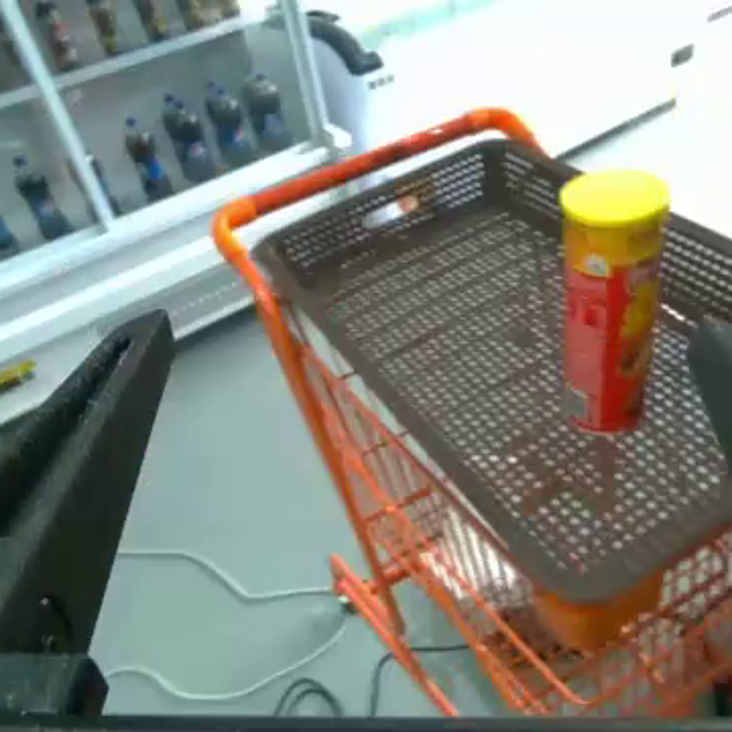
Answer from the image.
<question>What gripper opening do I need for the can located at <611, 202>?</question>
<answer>about 6.5 centimetres</answer>
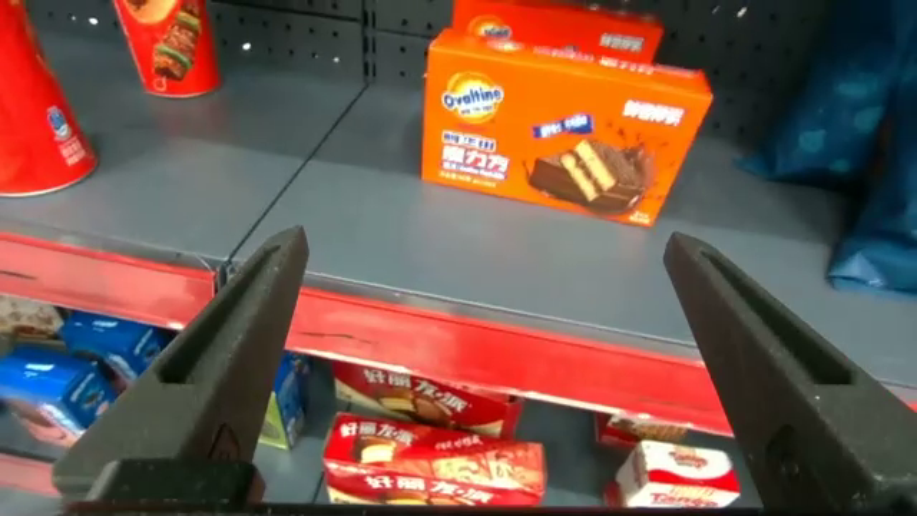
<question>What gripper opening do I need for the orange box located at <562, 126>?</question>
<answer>about 10.1 centimetres</answer>
